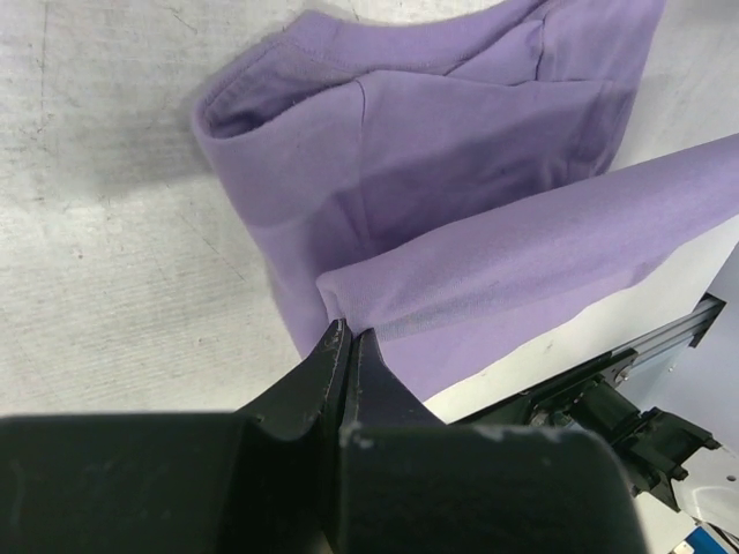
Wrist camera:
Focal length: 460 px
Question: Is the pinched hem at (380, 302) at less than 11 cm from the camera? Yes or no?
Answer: No.

